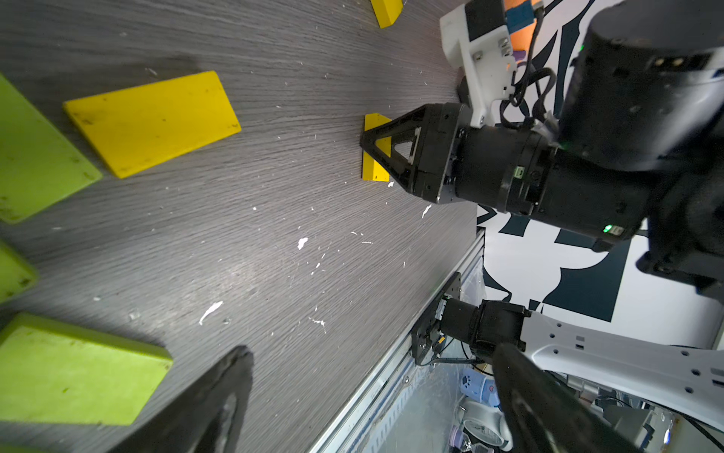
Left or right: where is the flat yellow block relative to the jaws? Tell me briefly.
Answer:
Left for the flat yellow block.
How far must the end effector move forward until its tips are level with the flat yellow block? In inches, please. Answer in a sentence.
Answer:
It's 2 inches.
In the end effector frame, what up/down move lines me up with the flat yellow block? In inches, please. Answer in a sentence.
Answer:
Nudge it 3 inches up.
